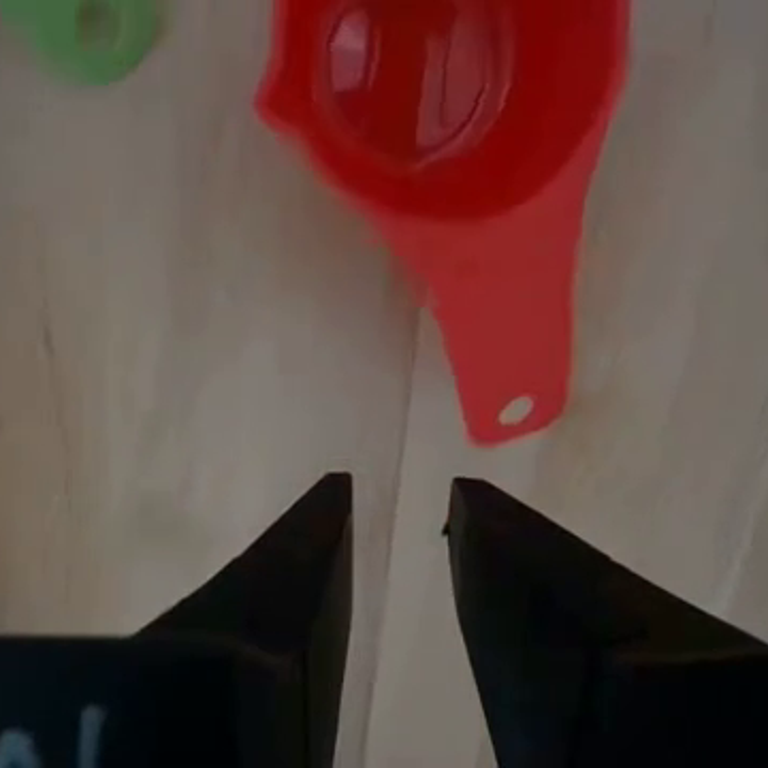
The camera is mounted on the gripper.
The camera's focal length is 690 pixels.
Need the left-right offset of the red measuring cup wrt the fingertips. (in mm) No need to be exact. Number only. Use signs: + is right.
+14
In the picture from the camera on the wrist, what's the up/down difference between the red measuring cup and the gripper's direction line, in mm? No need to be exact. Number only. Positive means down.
-66
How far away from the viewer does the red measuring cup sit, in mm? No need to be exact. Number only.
183
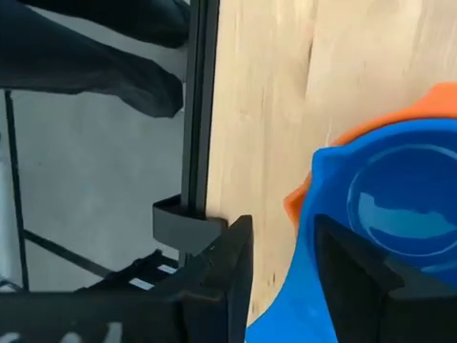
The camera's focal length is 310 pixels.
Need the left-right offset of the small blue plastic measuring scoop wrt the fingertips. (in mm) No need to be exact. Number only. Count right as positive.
+67
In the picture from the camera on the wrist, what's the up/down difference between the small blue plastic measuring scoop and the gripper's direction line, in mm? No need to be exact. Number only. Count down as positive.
-6
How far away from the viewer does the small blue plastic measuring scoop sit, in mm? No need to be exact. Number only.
128
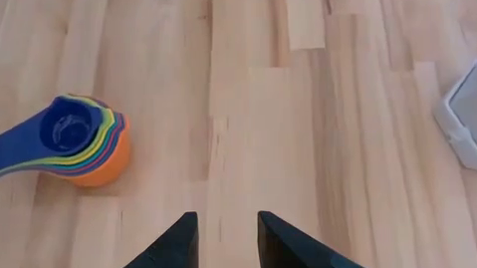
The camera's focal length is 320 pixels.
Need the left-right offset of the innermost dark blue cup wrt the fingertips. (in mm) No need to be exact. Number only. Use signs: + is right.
-134
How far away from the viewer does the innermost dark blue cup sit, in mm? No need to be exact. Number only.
299
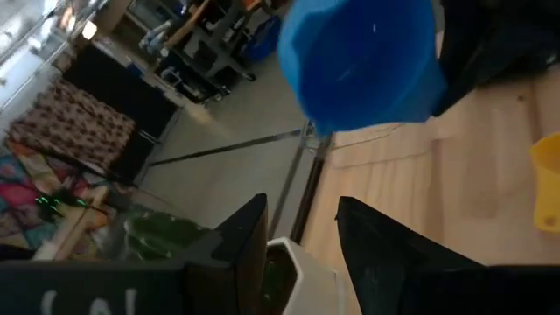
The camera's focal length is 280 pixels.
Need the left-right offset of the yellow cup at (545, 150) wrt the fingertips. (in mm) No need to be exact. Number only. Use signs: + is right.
+334
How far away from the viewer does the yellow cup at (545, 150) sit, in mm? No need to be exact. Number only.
367
